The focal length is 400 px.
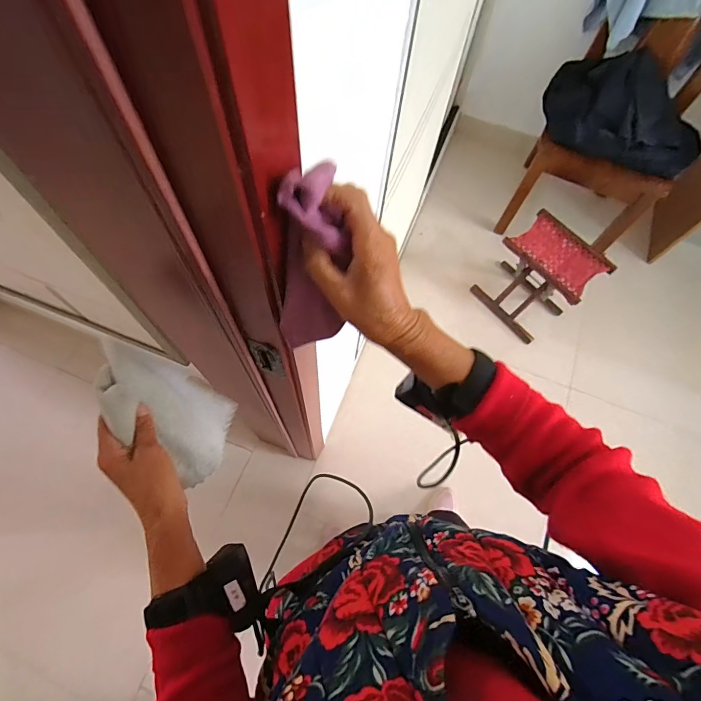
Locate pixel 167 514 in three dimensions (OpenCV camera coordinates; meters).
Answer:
(-0.171, 0.153, 0.360)

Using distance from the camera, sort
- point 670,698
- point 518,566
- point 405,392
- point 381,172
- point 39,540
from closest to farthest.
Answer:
point 670,698 < point 518,566 < point 405,392 < point 381,172 < point 39,540

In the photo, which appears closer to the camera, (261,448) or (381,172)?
(381,172)

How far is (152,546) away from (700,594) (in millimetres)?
397

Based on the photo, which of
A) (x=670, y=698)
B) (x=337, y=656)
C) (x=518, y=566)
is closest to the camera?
(x=670, y=698)

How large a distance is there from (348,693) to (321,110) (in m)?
0.615

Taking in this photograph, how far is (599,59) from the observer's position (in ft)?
4.780

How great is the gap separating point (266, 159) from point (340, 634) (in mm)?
293

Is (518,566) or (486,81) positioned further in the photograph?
(486,81)

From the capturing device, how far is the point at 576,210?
1542 mm

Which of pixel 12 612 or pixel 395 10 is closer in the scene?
pixel 395 10

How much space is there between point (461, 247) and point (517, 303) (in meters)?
0.329

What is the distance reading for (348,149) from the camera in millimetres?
587

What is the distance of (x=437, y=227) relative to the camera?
174.8 cm

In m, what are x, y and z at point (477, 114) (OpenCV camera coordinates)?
(0.561, -1.040, 1.797)

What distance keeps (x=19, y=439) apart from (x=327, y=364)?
116.7cm

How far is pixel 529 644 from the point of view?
0.642 ft

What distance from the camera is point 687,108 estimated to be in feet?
4.898

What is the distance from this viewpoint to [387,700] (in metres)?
0.191

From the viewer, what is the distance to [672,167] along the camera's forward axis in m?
1.325

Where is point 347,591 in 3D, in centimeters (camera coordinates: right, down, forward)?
(-0.3, 17.6, 28.1)

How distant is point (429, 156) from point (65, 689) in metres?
2.289

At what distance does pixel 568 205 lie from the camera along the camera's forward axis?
5.040 ft
